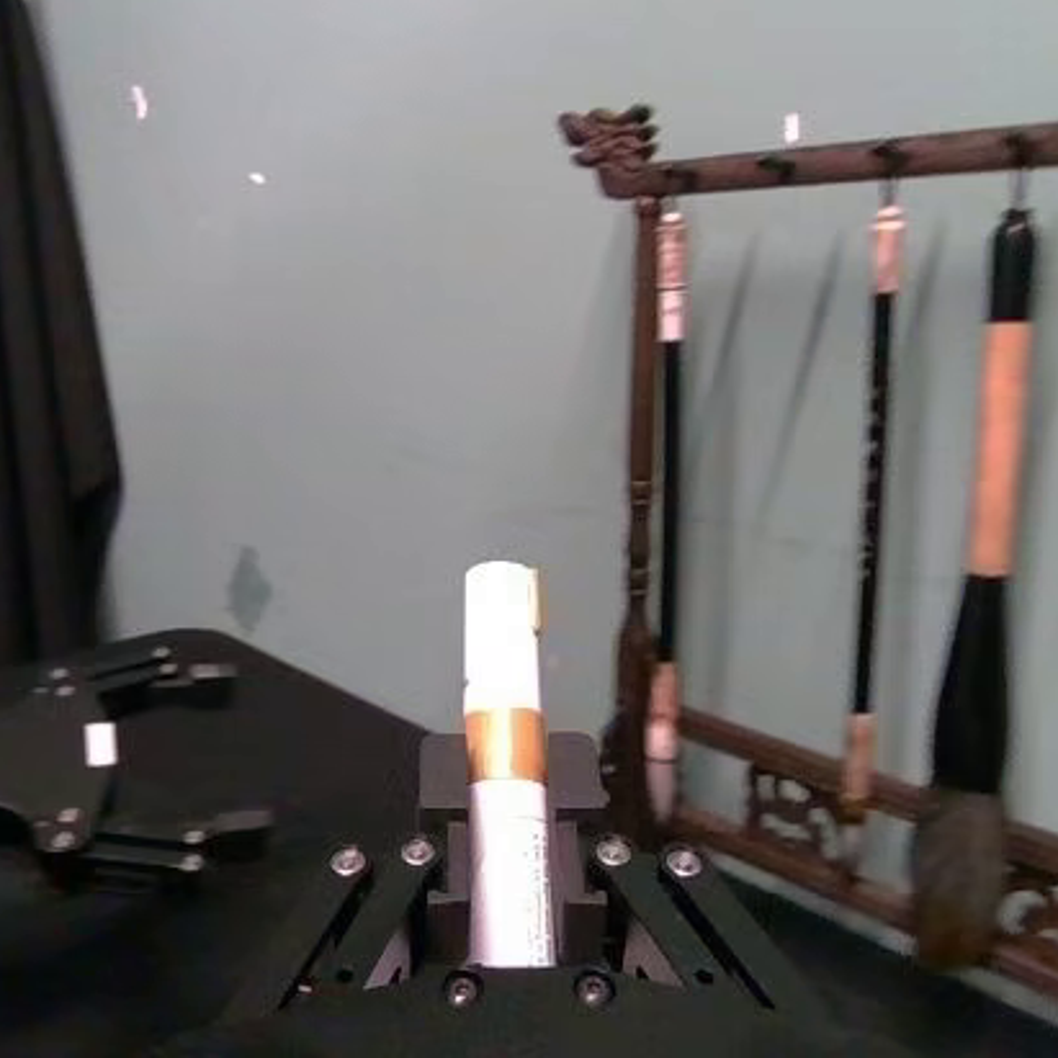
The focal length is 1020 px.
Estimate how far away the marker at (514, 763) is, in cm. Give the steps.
True span ≈ 1.2 cm
Edge pixels: (470, 765), (547, 763)
Span in the image = √((547 - 470)² + (765 - 763)²) = 77 px
Distance from the camera = focal length × true span / span in the image = 1020 × 1.2 / 77 = 15.9 cm
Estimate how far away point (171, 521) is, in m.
0.91
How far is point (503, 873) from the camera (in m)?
0.14
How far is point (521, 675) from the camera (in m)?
0.16
